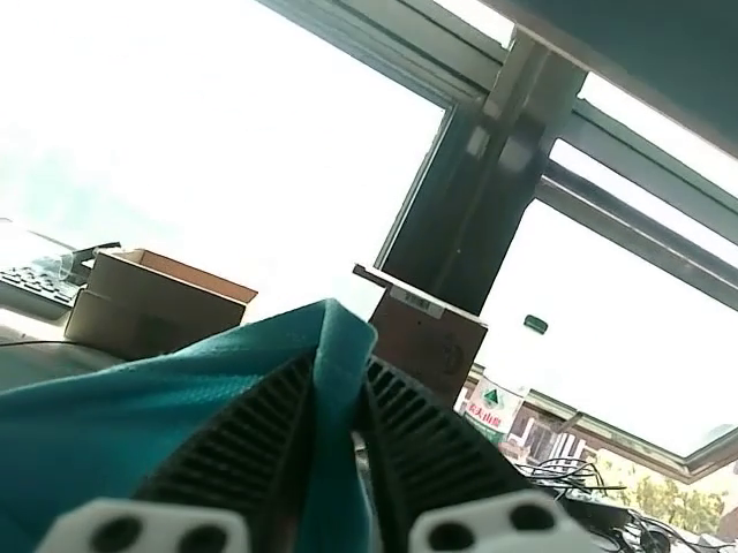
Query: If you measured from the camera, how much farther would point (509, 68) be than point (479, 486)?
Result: roughly 61.7 centimeters
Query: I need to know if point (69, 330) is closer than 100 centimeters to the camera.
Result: yep
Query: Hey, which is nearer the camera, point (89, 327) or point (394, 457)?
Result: point (394, 457)
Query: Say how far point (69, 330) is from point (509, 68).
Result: roughly 66.2 centimeters
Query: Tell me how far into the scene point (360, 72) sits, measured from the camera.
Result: roughly 75.3 centimeters
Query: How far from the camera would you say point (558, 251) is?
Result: roughly 81.2 centimeters
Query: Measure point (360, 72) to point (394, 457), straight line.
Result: roughly 73.3 centimeters
